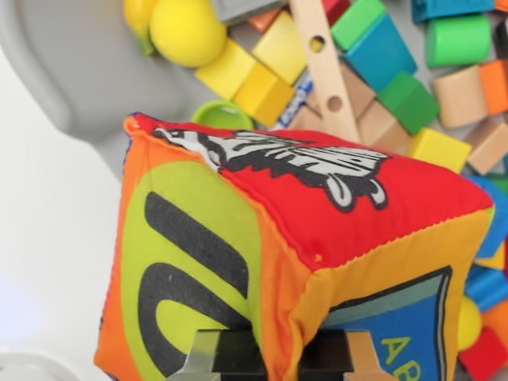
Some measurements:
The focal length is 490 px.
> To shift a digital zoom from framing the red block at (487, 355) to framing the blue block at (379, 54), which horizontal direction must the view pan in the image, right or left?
left
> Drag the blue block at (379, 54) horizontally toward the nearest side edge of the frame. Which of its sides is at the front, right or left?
right
